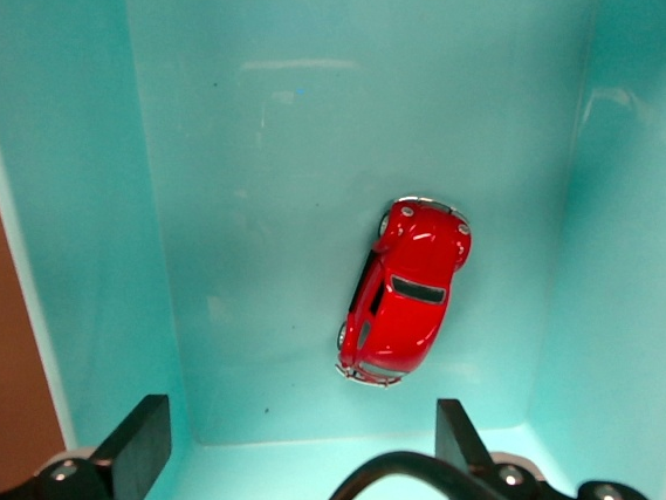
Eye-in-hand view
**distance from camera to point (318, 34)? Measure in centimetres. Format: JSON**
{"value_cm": 21.1}

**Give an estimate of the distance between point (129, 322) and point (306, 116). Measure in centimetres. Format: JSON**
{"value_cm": 12.9}

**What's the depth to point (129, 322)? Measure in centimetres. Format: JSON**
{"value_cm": 20.8}

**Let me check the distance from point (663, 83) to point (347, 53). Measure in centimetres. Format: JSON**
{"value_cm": 13.8}

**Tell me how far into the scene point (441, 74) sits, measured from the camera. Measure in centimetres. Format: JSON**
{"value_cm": 22.1}

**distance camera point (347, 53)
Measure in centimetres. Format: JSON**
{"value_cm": 21.5}

